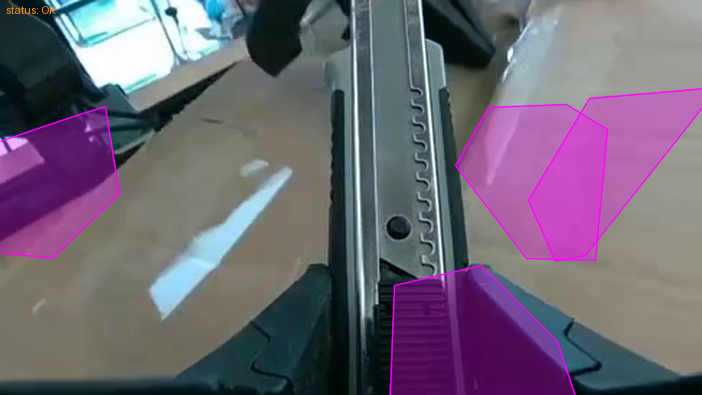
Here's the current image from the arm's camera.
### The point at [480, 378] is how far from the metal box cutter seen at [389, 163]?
4.9 centimetres

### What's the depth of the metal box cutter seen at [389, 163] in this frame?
10.7 centimetres

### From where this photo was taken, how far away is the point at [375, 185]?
10.5 centimetres

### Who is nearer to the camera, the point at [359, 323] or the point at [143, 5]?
the point at [359, 323]

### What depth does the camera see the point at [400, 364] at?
8.6 centimetres

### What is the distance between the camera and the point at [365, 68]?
11.9 centimetres

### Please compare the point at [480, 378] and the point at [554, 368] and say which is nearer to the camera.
the point at [554, 368]

